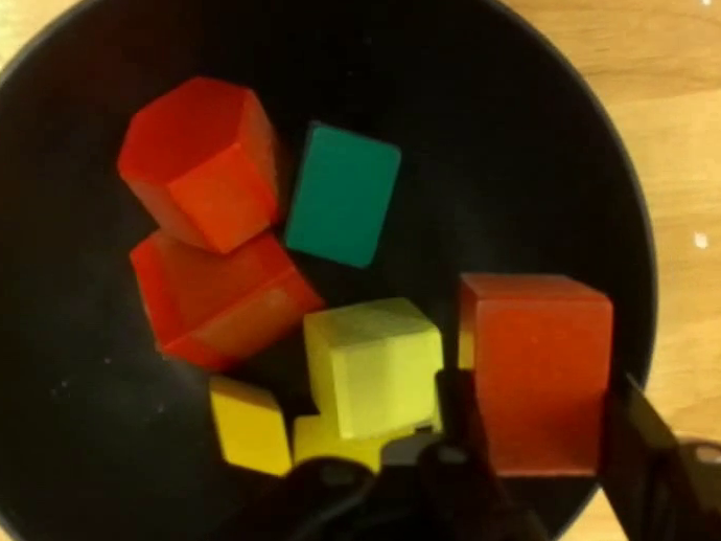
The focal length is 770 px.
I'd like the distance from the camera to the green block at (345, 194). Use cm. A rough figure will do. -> 20 centimetres
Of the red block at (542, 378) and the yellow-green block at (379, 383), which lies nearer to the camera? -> The red block
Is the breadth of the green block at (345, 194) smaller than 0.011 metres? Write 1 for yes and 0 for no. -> 0
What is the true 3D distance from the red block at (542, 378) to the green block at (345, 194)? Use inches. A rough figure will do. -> 3 inches
